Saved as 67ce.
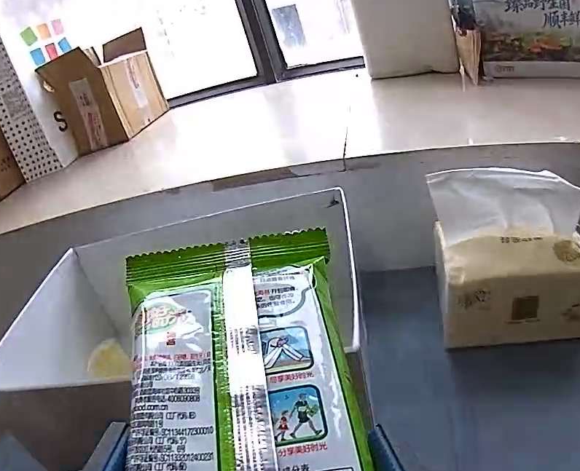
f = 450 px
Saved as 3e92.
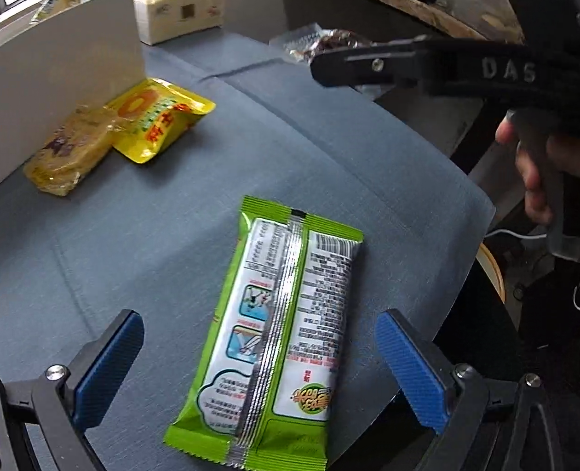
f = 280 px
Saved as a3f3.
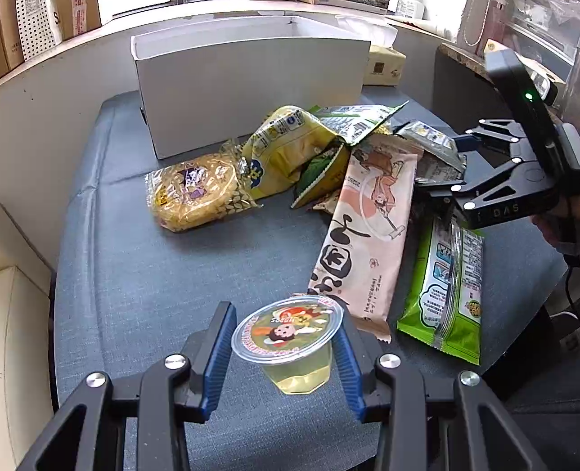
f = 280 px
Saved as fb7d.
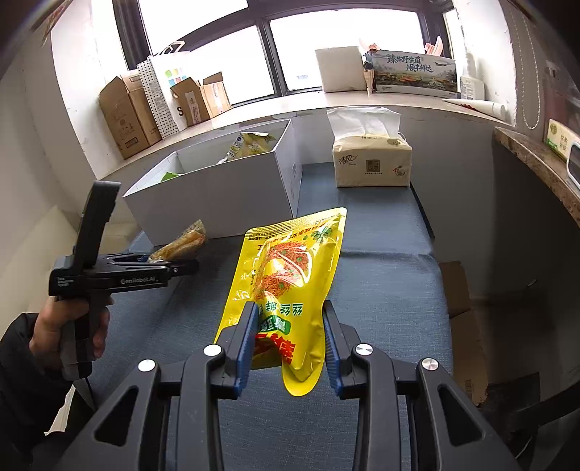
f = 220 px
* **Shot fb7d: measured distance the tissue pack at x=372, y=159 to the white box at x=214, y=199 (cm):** 25.5
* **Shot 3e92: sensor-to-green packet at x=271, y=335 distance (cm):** 13.4
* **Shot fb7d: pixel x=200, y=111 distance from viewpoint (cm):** 73.3
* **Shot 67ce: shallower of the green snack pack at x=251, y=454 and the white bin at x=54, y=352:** green snack pack
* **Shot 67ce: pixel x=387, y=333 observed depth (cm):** 39.5
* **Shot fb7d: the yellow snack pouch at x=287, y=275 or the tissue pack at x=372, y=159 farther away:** tissue pack
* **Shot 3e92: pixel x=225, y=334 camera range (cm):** 13.1
